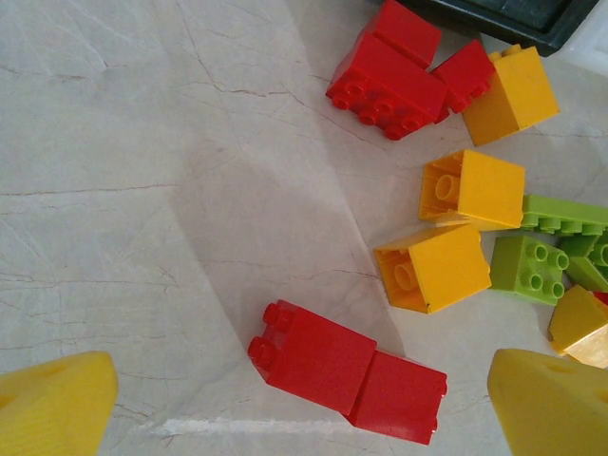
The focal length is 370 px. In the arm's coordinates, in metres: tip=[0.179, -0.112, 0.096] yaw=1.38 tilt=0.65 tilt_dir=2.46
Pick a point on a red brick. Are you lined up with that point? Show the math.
Red brick: pixel (346, 372)
Where the gripper would land if it went straight down: (239, 325)
Gap right in the image ≈ 0.038 m
Gap up in the image ≈ -0.016 m
Image right, in the arm's axes = (cos(yaw), sin(yaw)) = (cos(1.38), sin(1.38)) = (0.190, 0.982)
Image up, in the arm's axes = (-sin(yaw), cos(yaw)) = (-0.982, 0.190)
Move = gap right · image right + gap up · image up = 0.038 · (0.190, 0.982) + (-0.016) · (-0.982, 0.190) = (0.023, 0.034) m
New position = tip + move = (0.179, -0.112) + (0.023, 0.034) = (0.202, -0.078) m
Distance to move = √(0.023² + 0.034²) = 0.041 m
Lined up (within 0.02 m)? 0.041 ≥ 0.02, so no
